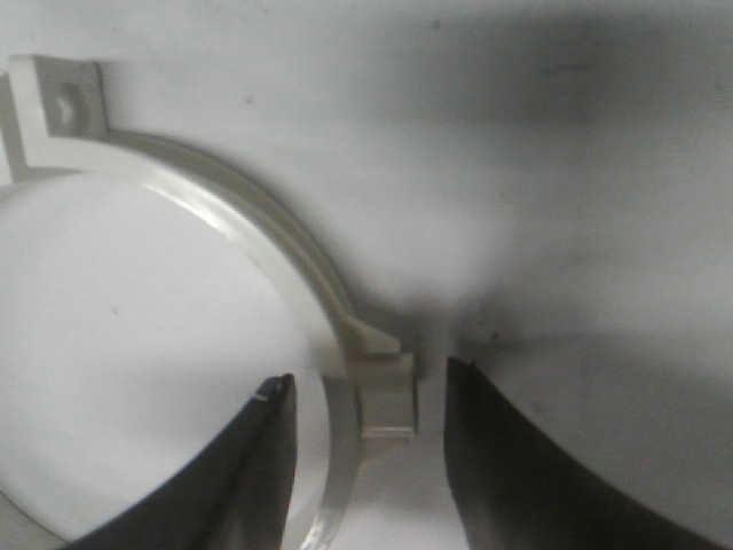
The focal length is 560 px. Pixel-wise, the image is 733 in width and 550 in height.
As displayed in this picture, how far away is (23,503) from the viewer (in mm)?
154

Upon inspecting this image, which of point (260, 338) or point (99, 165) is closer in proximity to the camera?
point (99, 165)

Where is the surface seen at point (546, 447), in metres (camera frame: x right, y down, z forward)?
(0.027, 0.027, 0.083)

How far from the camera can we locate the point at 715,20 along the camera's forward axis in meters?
0.109

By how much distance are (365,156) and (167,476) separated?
9.8 cm

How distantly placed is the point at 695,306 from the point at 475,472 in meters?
0.064

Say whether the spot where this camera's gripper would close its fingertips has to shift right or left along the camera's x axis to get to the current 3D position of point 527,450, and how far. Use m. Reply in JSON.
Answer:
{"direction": "right", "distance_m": 0.021}

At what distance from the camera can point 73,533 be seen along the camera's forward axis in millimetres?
155

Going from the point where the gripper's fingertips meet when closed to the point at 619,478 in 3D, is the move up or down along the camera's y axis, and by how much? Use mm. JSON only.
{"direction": "down", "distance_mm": 19}

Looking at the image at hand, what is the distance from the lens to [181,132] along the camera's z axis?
0.127 meters

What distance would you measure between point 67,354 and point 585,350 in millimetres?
127

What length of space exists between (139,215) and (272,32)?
0.171 feet

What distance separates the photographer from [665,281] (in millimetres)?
121

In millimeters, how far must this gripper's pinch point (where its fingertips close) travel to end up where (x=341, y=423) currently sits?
11

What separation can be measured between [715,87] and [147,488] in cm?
16.3

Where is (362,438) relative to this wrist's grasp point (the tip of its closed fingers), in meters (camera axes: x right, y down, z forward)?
(-0.003, 0.007, 0.010)

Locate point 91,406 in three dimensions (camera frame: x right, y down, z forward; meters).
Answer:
(-0.070, 0.037, 0.148)

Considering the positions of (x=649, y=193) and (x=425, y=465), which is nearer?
(x=649, y=193)

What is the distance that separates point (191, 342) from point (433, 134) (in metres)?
0.076

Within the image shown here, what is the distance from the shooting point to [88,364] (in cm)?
14.5

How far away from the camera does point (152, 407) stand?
145 millimetres

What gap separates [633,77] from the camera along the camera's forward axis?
11.3cm

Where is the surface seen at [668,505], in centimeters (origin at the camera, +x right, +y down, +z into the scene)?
(7.2, 5.7, 13.3)

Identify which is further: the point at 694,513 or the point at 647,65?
the point at 694,513

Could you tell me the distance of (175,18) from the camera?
0.122 metres
